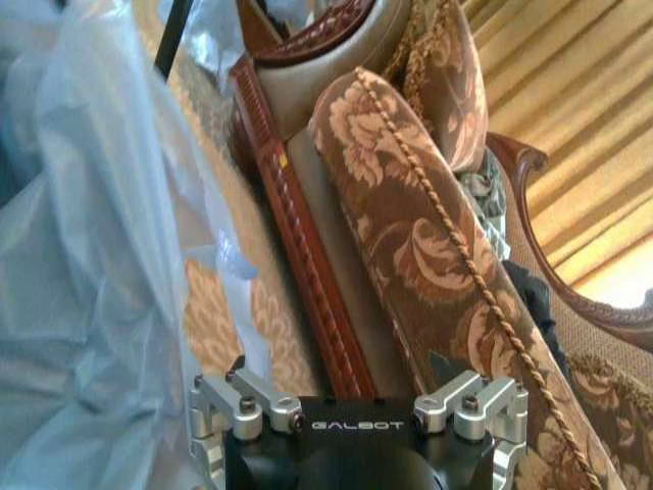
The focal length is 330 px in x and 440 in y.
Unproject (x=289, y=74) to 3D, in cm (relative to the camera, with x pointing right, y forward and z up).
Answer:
(-10.9, 89.6, 36.2)

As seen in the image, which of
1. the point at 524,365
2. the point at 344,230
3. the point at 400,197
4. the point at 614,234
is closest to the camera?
the point at 524,365

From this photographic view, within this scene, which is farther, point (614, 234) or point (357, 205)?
point (614, 234)

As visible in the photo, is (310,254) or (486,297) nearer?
(486,297)

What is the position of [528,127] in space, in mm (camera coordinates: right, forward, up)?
(1313, 2182, 622)

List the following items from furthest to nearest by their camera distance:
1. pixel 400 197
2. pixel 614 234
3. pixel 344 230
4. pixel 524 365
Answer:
pixel 614 234, pixel 344 230, pixel 400 197, pixel 524 365

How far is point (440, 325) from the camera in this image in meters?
0.586

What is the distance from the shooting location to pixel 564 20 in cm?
212.8

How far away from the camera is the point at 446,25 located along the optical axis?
0.810 m

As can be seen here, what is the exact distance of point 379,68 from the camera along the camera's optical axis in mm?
828

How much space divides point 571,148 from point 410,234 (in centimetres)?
201.2

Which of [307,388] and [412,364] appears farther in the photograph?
[307,388]

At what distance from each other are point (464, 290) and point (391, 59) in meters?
0.483

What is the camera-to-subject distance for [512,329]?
1.844ft

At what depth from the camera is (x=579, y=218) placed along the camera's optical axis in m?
1.990

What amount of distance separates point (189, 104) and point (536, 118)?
217.9 centimetres

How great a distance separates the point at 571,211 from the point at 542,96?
0.604 meters

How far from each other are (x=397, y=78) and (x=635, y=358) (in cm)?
124.6

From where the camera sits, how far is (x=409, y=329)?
605mm

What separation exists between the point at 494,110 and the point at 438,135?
1.757m

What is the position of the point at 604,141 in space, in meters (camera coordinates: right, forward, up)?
(1.646, 1.971, 0.499)

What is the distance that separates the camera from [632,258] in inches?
73.29

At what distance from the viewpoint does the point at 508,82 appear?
2264mm
